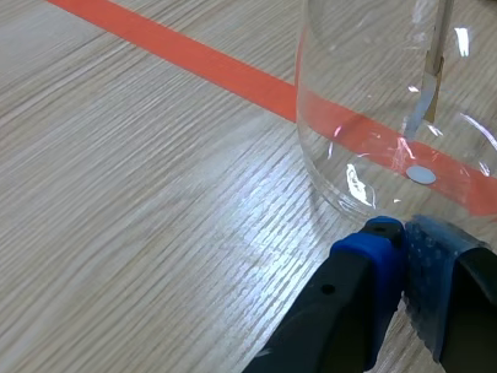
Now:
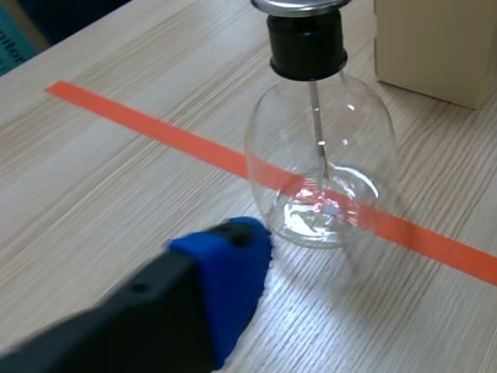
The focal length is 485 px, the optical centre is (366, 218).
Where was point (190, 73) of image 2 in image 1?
out of view
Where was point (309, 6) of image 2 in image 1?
out of view
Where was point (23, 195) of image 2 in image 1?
out of view
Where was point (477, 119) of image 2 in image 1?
out of view
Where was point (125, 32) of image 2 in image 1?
out of view
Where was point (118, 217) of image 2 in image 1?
[53, 160]
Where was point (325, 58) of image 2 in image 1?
out of view
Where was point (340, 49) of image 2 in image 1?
out of view
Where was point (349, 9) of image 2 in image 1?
out of view
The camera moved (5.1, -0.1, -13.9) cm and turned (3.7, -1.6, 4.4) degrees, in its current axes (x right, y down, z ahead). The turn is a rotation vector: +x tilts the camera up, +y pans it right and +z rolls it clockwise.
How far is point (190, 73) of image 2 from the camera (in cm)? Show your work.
Same point in image 1: out of view, so can't triangulate
Depth by eye ≈ 45.2 cm
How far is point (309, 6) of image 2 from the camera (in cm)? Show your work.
Same point in image 1: out of view, so can't triangulate
Depth by eye ≈ 20.9 cm
